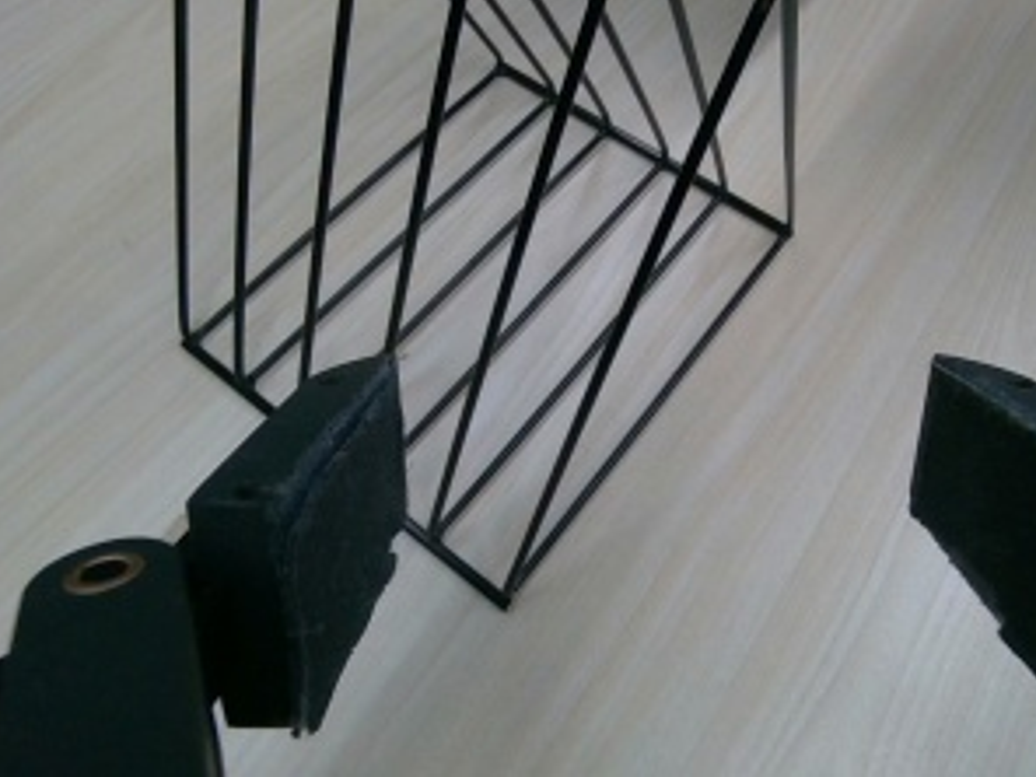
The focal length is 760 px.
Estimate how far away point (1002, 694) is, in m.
0.246
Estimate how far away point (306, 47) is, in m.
0.371
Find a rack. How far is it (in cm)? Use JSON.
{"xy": [509, 470], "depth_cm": 27.6}
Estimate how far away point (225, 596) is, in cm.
6.6
